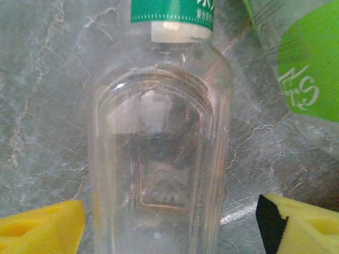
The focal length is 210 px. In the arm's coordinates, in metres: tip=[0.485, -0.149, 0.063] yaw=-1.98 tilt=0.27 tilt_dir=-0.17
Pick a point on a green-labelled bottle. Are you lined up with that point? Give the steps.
Green-labelled bottle: pixel (302, 69)
Where the gripper would land: (174, 167)
Gap right in the picture ≈ 0.051 m
Gap up in the picture ≈ 0.057 m
Picture right, in the arm's axes = (cos(yaw), sin(yaw)) = (cos(-1.98), sin(-1.98)) = (-0.398, -0.917)
Picture up, in the arm's axes = (-sin(yaw), cos(yaw)) = (0.917, -0.398)
Move = gap right × picture right + gap up × picture up = 0.051 × (-0.398, -0.917) + 0.057 × (0.917, -0.398) = (0.032, -0.069) m
Goal = tip + move = (0.485, -0.149) + (0.032, -0.069) = (0.517, -0.218) m
Length of the move = √(0.032² + (-0.069)²) = 0.076 m
Lined up (within 0.02 m)? 0.076 ≥ 0.02, so no
